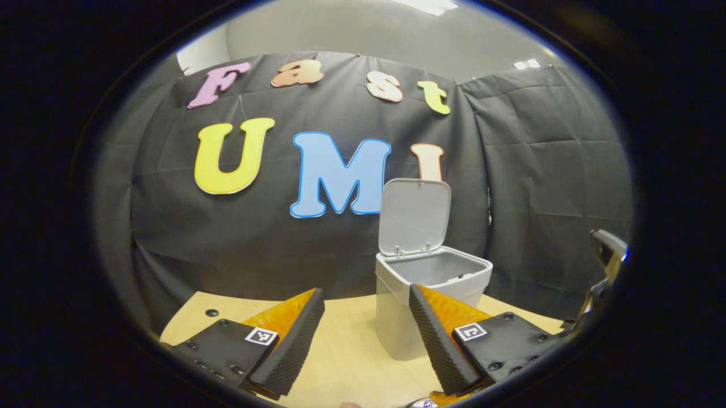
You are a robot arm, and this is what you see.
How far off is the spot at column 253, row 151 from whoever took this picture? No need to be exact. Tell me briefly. I'd estimate 56 cm.
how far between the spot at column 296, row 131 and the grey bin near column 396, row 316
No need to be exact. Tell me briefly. Estimated: 77 cm.
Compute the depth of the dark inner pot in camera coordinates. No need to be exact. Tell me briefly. The camera can't see the dark inner pot from here.
